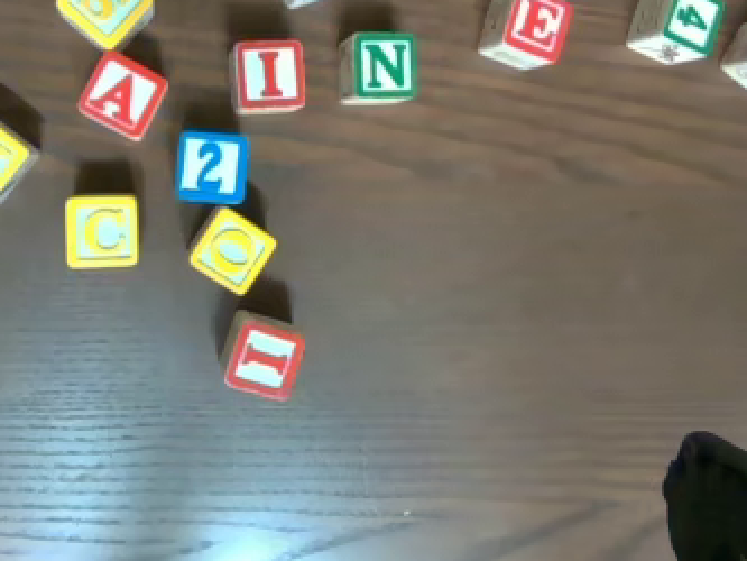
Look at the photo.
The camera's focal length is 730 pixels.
[INFO] the yellow block seen at column 232, row 250 span across: 1.2 inches.
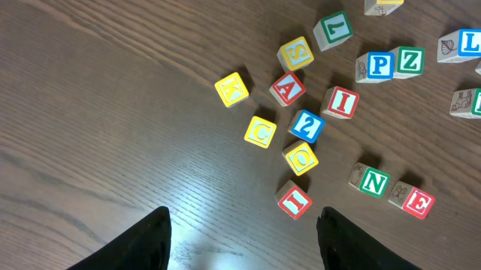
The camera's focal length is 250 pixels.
[INFO] the blue-lettered cube seen at column 306, row 126 span across: 1.3 inches.
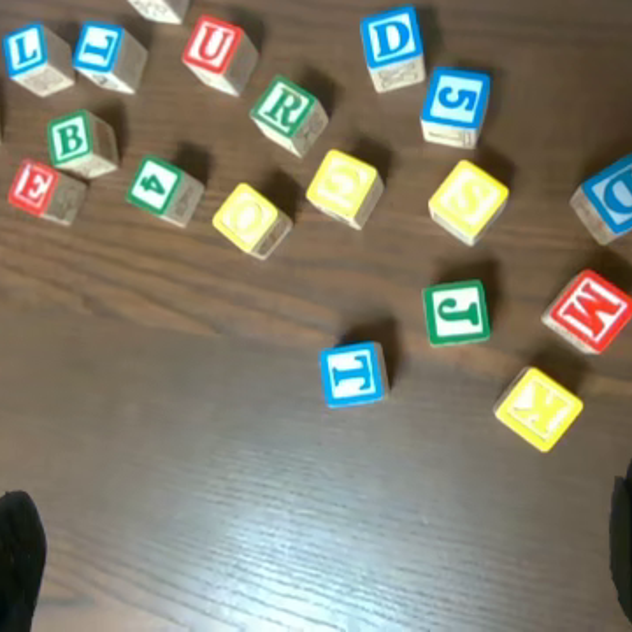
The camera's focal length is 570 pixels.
[INFO] the green-R wooden cube seen at column 167, row 192 span across: 1.5 inches.
